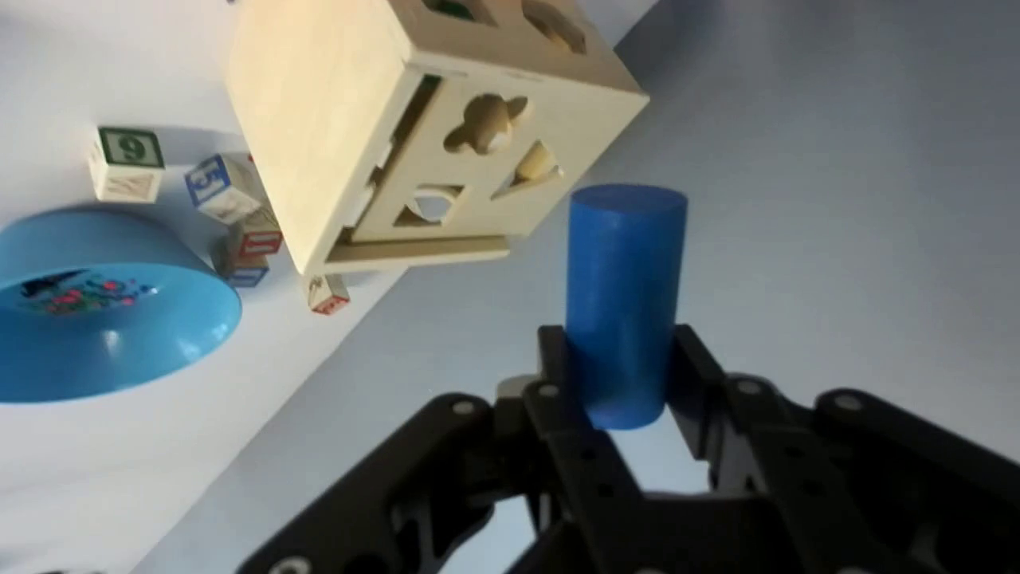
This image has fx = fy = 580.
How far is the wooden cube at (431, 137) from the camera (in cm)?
31.6
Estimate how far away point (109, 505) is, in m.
0.83
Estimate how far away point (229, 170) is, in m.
0.38
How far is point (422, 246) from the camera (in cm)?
33.6
